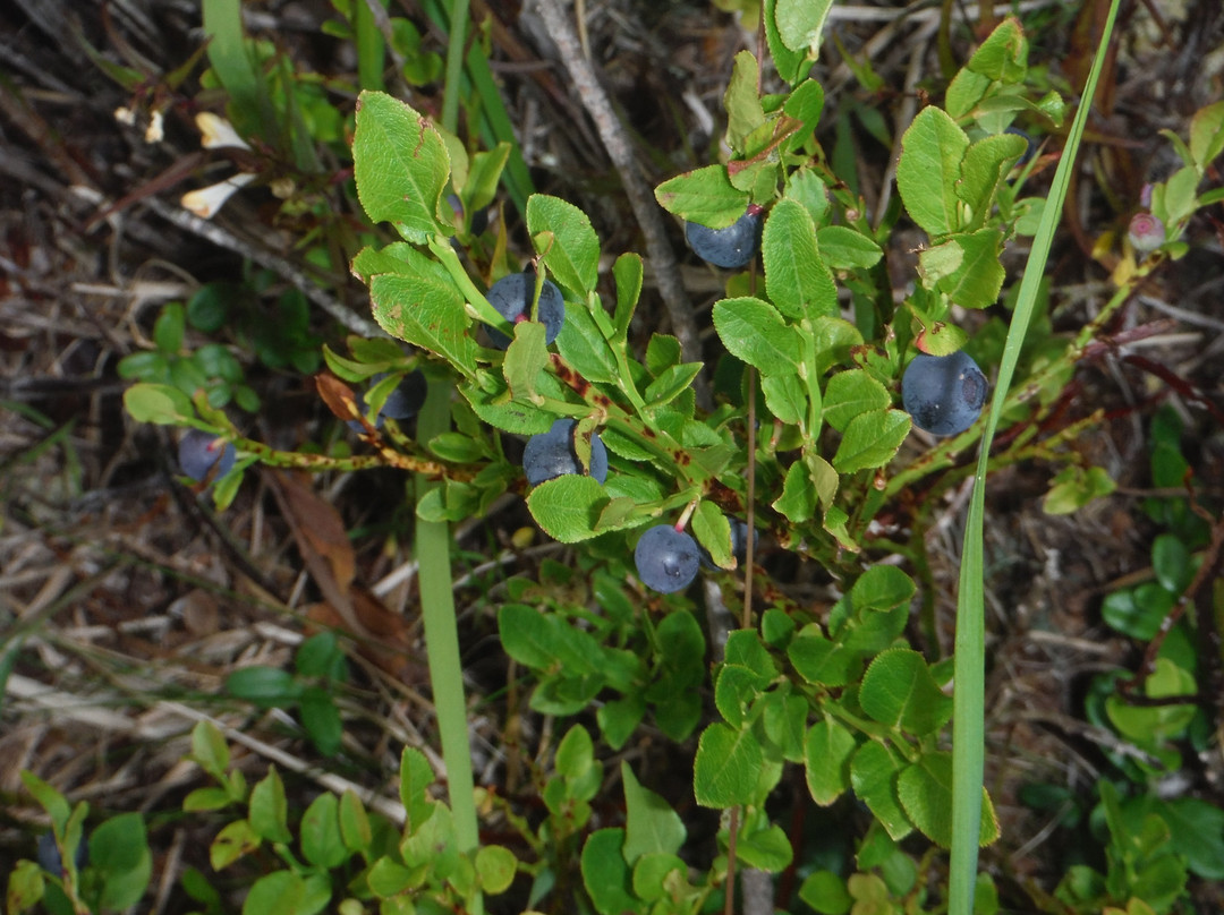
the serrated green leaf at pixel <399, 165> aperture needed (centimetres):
0.8
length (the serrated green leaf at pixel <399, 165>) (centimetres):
1.3
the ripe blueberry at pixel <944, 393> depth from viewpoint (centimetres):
12.0
